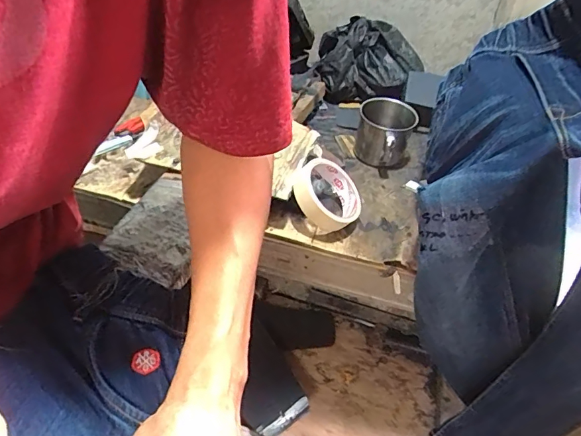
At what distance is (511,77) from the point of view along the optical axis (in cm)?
43.6

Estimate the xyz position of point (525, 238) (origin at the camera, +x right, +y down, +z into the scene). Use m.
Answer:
(0.222, 0.020, 0.416)

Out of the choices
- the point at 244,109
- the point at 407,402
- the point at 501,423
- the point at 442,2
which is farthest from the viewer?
the point at 407,402

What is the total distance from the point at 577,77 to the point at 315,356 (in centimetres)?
107.6

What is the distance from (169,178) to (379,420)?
982 millimetres

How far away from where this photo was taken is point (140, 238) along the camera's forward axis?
18.07 inches

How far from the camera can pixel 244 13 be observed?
26.9 centimetres

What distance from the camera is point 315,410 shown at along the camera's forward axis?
1229 millimetres

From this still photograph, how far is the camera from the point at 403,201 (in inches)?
23.86

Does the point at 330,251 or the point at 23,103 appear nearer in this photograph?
the point at 23,103

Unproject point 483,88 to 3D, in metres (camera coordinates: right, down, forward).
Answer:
(0.196, -0.132, 0.448)

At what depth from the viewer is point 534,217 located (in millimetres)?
400

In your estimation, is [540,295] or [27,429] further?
[540,295]

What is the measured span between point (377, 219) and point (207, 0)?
1.266 feet

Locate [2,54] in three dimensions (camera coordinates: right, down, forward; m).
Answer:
(-0.139, -0.079, 0.213)

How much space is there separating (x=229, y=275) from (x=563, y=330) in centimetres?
35.9

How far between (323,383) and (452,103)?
3.272 feet

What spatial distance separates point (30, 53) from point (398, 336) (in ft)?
4.288

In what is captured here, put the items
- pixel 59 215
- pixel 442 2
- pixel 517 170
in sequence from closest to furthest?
1. pixel 517 170
2. pixel 59 215
3. pixel 442 2

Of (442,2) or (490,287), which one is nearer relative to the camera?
(490,287)

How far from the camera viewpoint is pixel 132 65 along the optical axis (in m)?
0.271

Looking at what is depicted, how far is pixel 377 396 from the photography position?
1.250 meters

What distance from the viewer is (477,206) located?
15.33 inches
